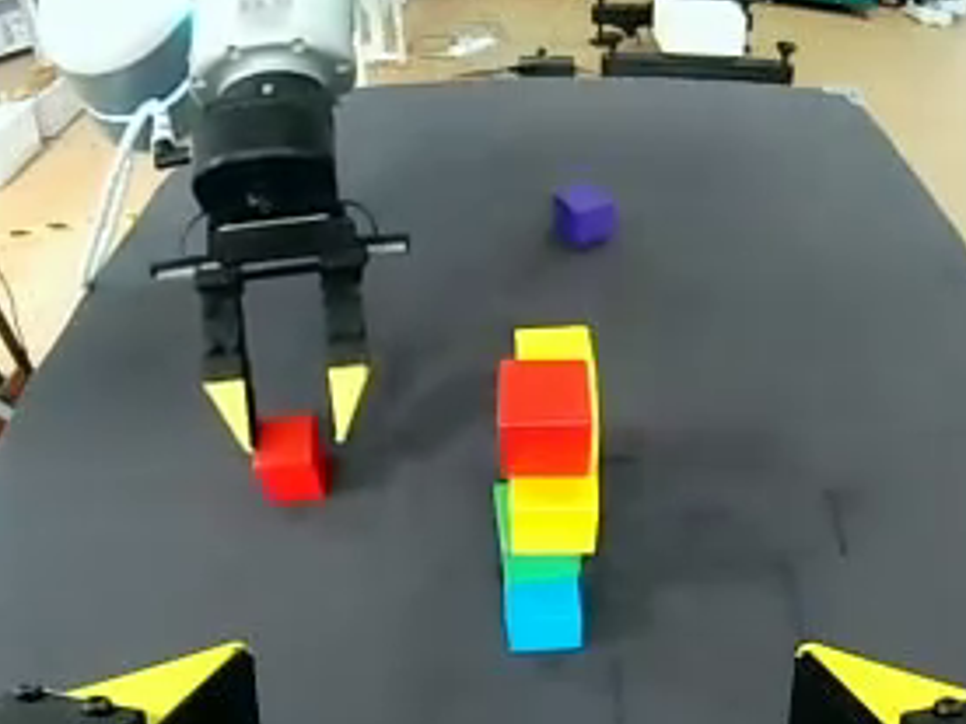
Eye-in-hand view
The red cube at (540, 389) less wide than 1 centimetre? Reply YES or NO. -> NO.
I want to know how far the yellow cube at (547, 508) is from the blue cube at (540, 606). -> 5.7 centimetres.
